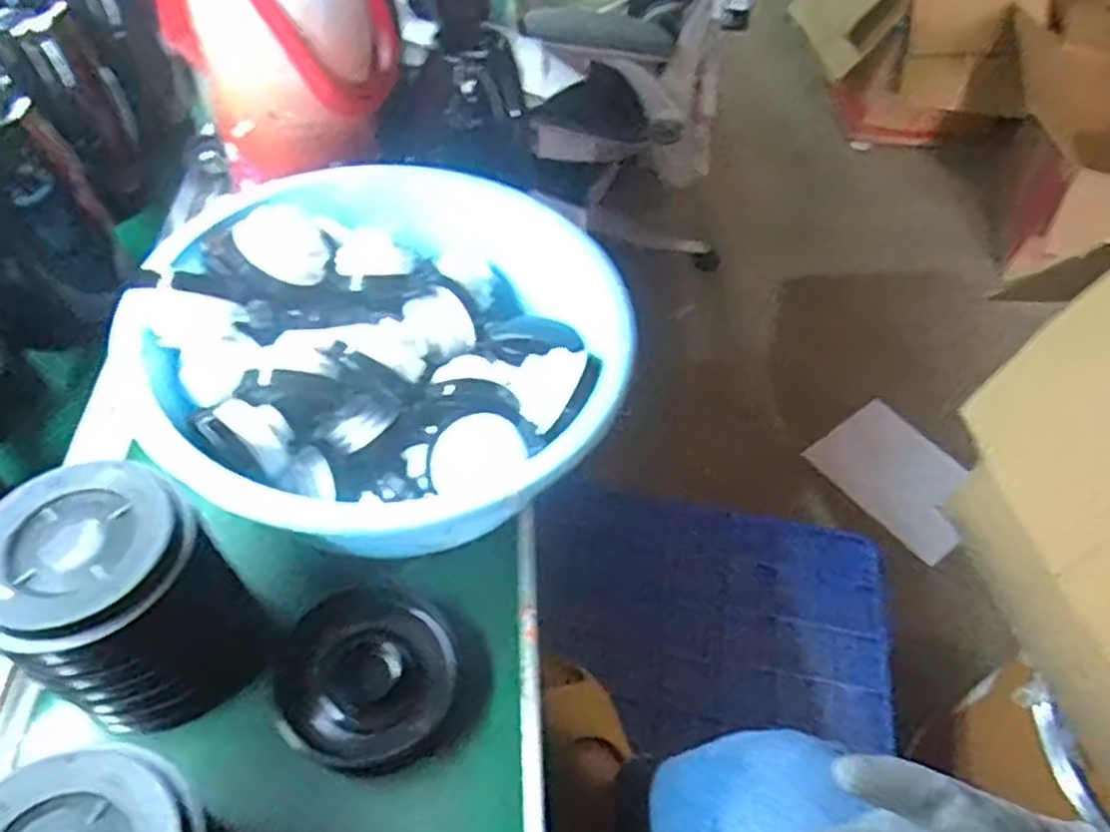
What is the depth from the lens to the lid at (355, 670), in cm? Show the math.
Opposite edges: (365, 586), (365, 776)
Physical span across the line of sight ≈ 13.2 cm
Span in the image = 776 - 586 = 190 px
Focal length ≈ 790 px
Depth = focal length · physical span / span in the image = 790 · 13.2 / 190 = 54.9 cm
